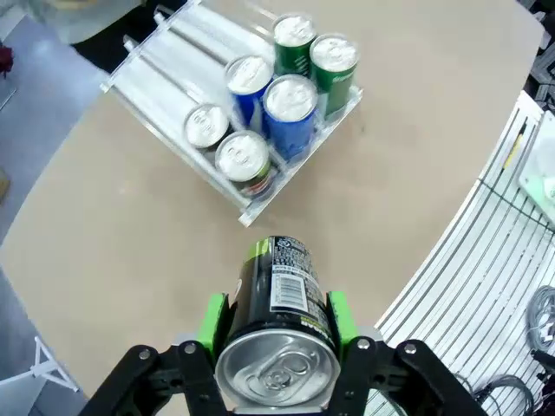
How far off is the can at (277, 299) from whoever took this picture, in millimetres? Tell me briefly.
The can at (277, 299) sits about 123 millimeters away.
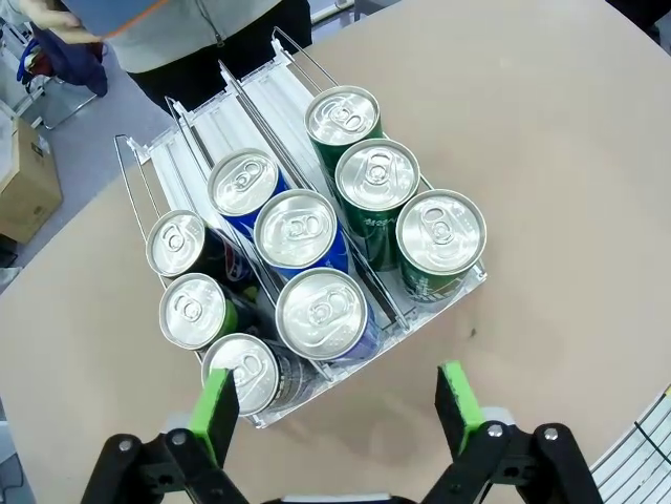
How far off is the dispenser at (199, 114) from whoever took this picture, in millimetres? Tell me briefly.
The dispenser at (199, 114) sits about 444 millimeters away.
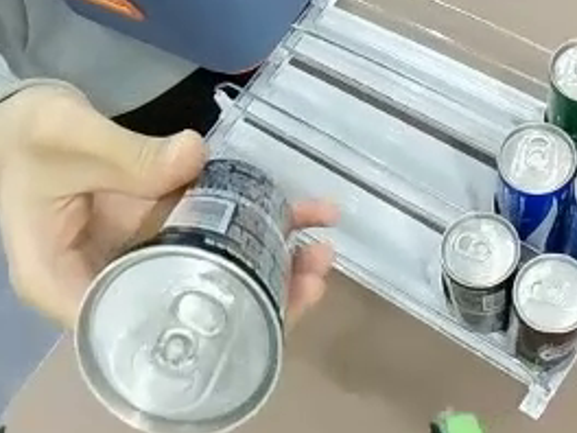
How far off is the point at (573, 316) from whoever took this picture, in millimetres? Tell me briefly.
The point at (573, 316) sits about 465 millimeters away.
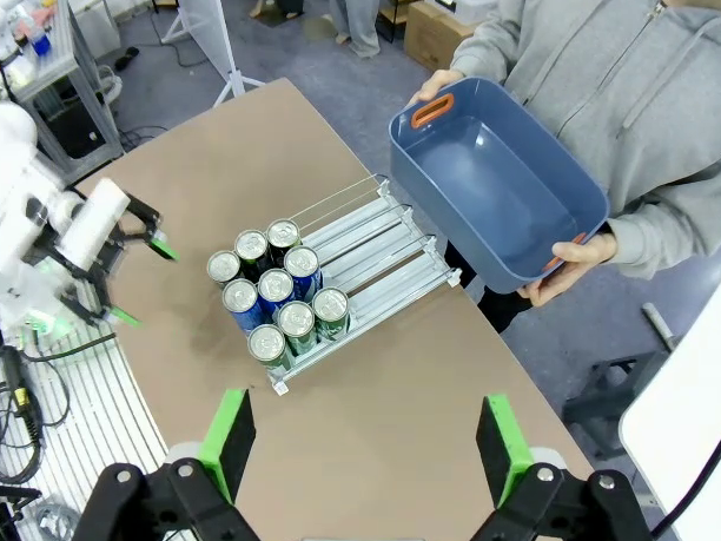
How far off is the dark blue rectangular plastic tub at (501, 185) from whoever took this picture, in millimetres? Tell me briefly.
The dark blue rectangular plastic tub at (501, 185) sits about 613 millimeters away.
